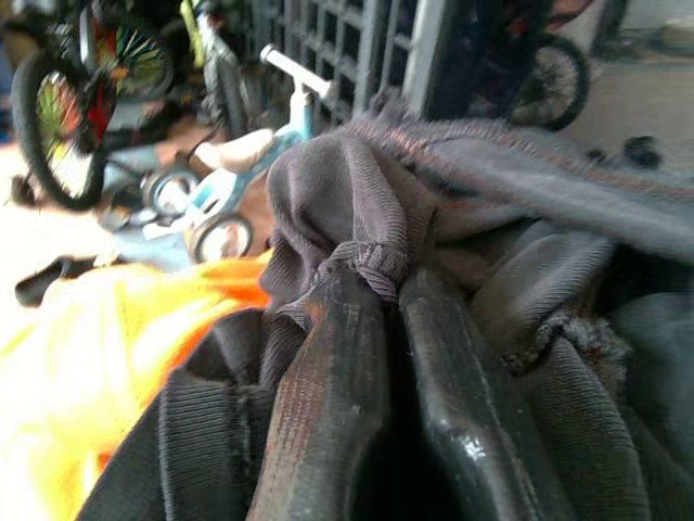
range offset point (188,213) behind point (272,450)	1161 millimetres
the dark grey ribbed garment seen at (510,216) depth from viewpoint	109 millimetres
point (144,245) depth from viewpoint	1243 millimetres
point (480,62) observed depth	1031 millimetres
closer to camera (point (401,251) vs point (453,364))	Point (453,364)
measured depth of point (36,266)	1154 millimetres
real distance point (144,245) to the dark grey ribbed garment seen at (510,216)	1290 millimetres
